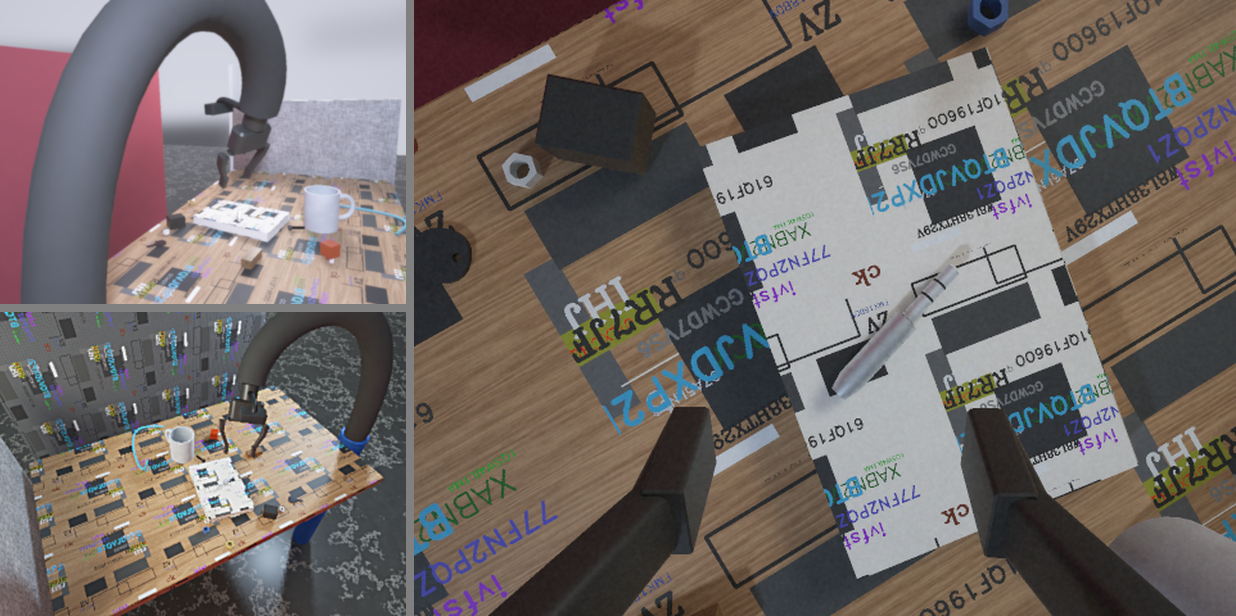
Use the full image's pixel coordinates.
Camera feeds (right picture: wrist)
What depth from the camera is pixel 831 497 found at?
243 mm

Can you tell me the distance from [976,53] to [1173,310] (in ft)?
0.497

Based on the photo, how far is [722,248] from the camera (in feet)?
0.852

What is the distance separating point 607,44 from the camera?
257mm

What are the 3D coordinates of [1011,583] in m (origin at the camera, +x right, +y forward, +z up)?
(0.086, 0.268, -0.128)

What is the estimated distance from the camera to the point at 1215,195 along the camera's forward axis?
10.86 inches

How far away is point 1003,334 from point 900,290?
0.048m

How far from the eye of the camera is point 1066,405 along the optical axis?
25.0 centimetres

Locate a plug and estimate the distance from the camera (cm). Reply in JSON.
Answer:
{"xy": [889, 338], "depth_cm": 23.4}

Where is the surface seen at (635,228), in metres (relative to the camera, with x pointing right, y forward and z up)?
(-0.084, 0.257, 0.035)

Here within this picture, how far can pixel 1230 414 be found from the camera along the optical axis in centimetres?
27.6

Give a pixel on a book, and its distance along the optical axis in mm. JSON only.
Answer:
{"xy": [867, 252], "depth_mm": 244}

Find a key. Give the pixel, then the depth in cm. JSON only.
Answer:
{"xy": [441, 256], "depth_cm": 24.8}

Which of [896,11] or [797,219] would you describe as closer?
[797,219]

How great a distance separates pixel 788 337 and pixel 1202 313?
0.648ft

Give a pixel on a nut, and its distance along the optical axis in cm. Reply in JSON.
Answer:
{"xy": [513, 166], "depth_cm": 25.0}

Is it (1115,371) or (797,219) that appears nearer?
(797,219)

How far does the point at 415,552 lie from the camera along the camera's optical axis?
0.250m

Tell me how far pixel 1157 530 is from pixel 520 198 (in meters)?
0.320

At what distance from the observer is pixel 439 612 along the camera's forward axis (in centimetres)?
25.1

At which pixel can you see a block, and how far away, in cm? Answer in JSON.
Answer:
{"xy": [595, 124], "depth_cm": 22.9}
